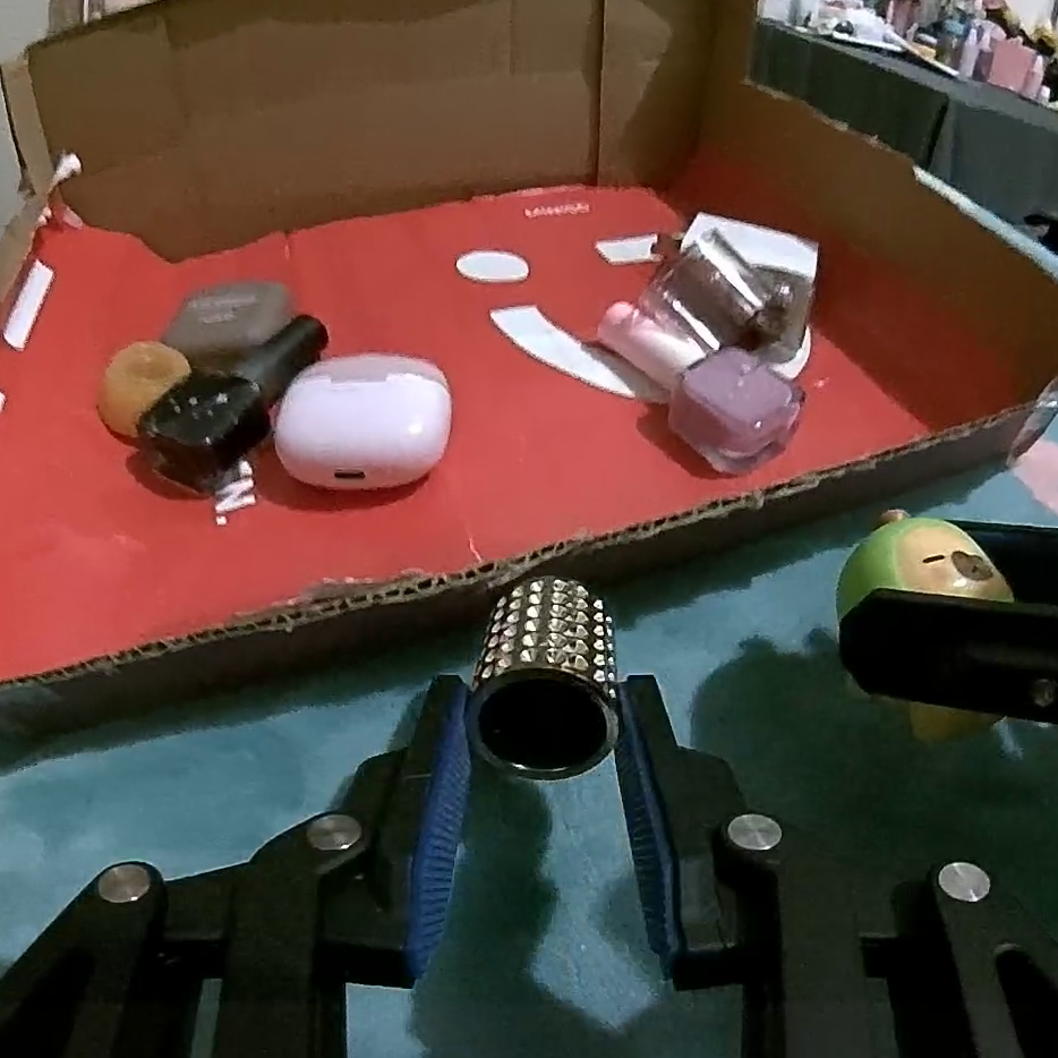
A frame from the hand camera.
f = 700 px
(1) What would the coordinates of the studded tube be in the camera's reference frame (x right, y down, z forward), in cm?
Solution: [0.1, 2.4, 11.1]
